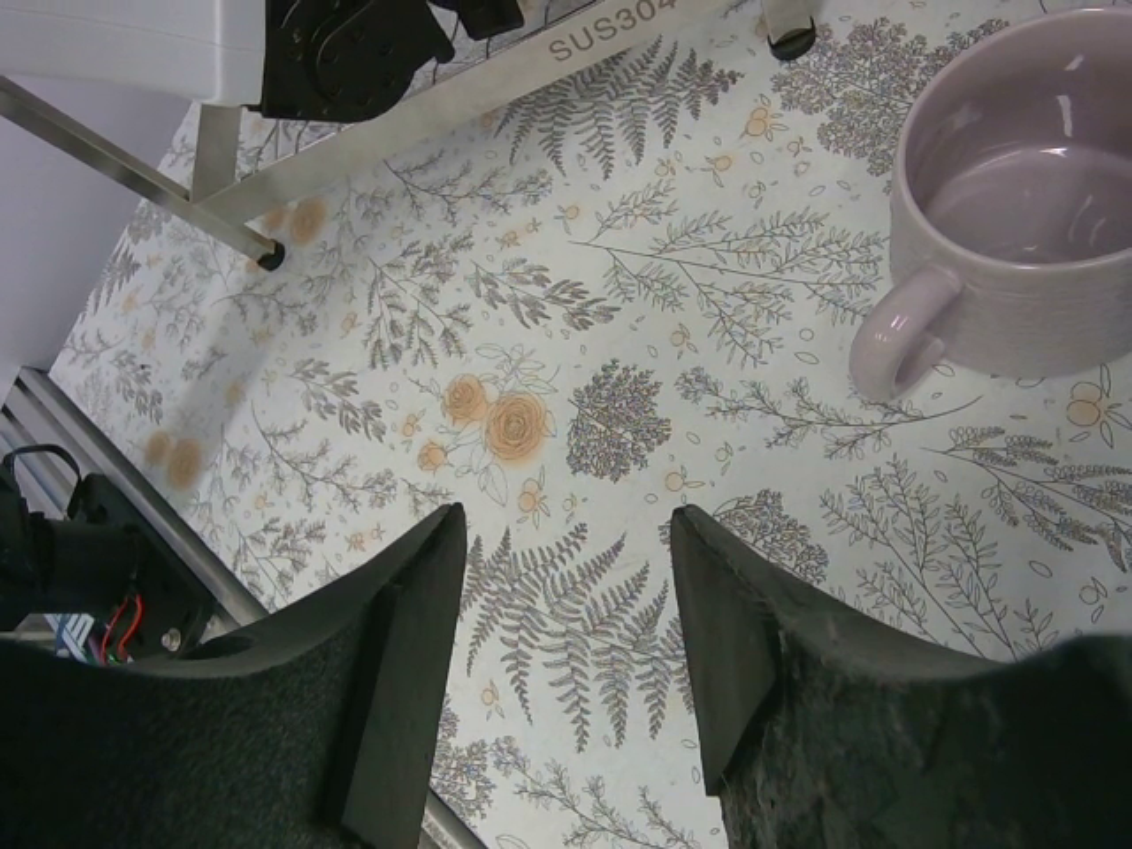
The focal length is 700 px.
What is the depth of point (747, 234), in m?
0.342
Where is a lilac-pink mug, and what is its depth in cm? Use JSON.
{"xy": [1012, 177], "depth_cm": 29.0}
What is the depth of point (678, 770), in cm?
29.7
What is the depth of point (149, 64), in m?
0.253
